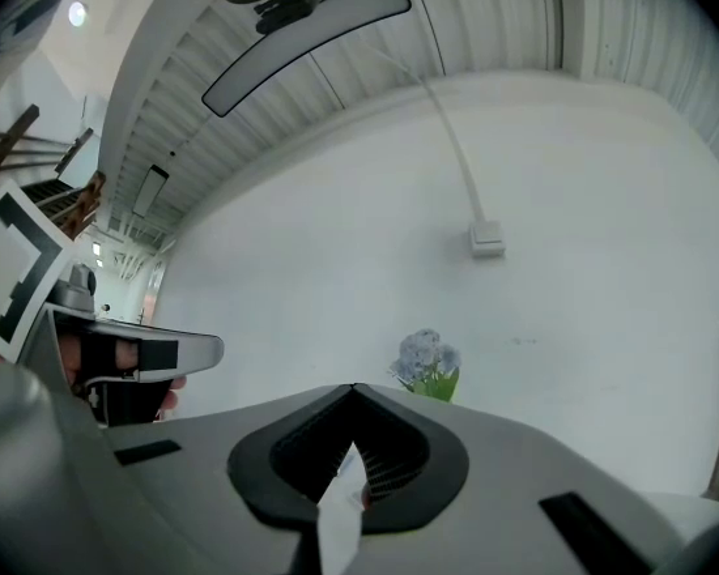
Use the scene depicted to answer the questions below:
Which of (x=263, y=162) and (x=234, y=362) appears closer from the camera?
(x=234, y=362)

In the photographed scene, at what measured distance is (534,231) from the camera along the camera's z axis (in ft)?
1.399

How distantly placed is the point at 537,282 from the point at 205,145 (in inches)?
94.65

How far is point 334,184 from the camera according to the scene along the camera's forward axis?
824 mm

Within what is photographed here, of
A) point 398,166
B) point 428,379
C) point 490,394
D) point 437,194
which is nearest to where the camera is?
point 428,379

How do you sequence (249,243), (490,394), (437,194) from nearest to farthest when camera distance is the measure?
(490,394)
(437,194)
(249,243)

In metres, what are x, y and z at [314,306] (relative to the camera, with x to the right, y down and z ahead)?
(-0.153, 0.064, 0.656)

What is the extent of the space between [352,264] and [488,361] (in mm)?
473

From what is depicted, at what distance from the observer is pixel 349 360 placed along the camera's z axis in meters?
0.544

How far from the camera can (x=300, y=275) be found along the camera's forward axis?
28.81 inches

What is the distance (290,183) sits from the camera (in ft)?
3.275

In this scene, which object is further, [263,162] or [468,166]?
[263,162]

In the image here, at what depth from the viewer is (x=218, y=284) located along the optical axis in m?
1.012

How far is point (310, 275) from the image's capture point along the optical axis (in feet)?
2.324

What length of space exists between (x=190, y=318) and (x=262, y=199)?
0.940 meters

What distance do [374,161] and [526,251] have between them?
67.1 cm

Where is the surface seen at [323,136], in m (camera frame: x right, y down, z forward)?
(-0.219, -0.945, 1.048)

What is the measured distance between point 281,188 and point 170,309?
4.945 feet

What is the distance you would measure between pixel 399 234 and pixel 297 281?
1.337 ft

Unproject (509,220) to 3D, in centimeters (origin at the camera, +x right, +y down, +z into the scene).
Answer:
(42.1, -18.9, 46.6)

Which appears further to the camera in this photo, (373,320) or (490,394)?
(373,320)

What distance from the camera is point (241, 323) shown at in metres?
0.810

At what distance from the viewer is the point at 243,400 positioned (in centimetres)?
66.9
